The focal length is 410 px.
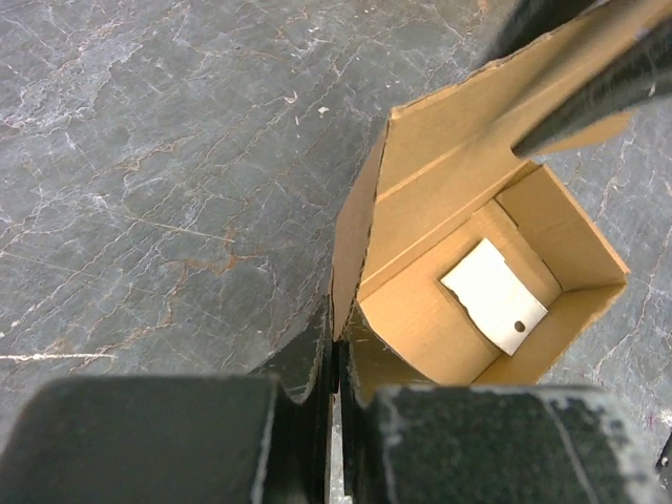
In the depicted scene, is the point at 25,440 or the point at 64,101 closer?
the point at 25,440

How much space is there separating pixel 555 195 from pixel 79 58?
0.322 m

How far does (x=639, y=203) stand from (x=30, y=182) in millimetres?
475

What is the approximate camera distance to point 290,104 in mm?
296

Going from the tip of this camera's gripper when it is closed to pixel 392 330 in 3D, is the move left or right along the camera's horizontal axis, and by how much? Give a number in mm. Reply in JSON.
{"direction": "right", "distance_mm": 34}

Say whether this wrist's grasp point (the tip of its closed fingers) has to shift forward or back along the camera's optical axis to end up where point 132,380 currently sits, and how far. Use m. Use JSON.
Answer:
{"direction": "back", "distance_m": 0.115}

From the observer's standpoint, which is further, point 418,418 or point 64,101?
point 64,101

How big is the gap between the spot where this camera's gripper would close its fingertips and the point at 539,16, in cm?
10.8

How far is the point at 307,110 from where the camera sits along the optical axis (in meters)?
0.299

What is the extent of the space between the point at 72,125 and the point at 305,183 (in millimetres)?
144

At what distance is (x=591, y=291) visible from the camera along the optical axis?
0.282m

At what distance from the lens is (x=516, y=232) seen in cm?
30.7

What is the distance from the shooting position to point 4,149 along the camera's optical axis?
9.03 inches

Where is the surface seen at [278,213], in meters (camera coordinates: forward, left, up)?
(0.267, 0.041, 0.025)

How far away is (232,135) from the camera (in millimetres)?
274

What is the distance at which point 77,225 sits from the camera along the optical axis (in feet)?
0.749

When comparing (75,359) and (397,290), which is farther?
(397,290)

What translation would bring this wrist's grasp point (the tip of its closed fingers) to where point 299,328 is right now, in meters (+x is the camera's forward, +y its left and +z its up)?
(0.098, 0.023, -0.026)

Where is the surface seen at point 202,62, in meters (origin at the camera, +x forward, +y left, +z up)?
(0.286, 0.098, 0.133)

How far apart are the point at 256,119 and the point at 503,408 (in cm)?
28.2

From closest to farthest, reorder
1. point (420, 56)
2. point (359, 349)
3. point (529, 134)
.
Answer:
1. point (359, 349)
2. point (529, 134)
3. point (420, 56)

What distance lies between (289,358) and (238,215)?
183 mm

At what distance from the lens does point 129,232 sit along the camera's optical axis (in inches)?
9.27

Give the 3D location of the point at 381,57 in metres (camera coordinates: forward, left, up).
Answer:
(0.338, -0.032, 0.162)

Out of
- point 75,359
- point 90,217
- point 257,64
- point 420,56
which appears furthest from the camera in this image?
point 420,56

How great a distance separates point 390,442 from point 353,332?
0.074 m

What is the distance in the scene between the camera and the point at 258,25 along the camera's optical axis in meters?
0.311
